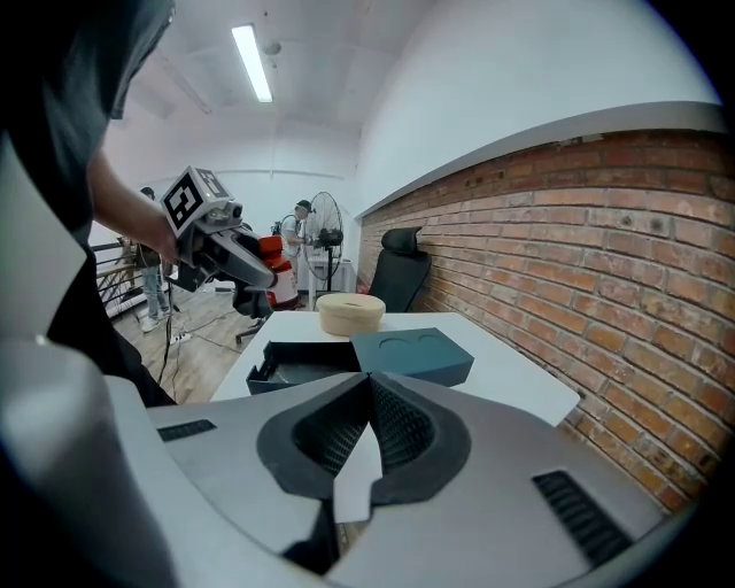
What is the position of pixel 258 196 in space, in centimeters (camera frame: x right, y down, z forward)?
(-190.8, -161.2, 252.6)

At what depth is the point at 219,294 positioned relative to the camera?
8.637 feet

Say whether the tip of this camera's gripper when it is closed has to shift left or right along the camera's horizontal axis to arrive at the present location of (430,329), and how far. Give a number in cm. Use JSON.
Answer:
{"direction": "right", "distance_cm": 17.7}

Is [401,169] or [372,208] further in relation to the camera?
[372,208]

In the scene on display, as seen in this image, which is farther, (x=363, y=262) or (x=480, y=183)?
(x=363, y=262)

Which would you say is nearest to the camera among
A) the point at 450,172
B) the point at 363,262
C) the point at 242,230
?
the point at 242,230

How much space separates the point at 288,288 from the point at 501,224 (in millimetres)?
759

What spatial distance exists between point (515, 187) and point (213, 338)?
8.533ft

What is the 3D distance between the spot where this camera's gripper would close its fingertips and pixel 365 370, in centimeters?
19.9

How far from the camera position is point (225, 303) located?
2.30 metres

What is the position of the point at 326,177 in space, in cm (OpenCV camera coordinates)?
(-74.0, -198.6, 272.7)

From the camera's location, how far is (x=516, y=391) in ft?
1.00

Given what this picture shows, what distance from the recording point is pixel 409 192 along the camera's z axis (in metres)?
1.20

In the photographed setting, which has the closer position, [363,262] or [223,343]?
[223,343]

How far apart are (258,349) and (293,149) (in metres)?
3.50

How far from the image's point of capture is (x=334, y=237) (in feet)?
5.07

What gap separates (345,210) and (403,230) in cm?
226.3

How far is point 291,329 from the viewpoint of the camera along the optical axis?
52.7 cm

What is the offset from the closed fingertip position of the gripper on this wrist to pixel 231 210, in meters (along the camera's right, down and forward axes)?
(-0.192, -0.167, 0.094)

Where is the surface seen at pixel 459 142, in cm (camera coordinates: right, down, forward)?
(39.2, -62.8, 56.2)

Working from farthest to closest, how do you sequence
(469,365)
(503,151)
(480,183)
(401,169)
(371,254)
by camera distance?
(371,254), (401,169), (480,183), (503,151), (469,365)

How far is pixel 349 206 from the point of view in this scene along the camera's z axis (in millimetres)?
2947

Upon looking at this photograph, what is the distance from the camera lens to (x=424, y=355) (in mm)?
340

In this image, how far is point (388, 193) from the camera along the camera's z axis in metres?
1.35

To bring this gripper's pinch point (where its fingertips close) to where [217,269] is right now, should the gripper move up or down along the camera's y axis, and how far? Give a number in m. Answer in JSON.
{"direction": "up", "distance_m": 0.082}

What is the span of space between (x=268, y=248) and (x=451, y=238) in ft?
2.90

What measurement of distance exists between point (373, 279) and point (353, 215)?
1.99m
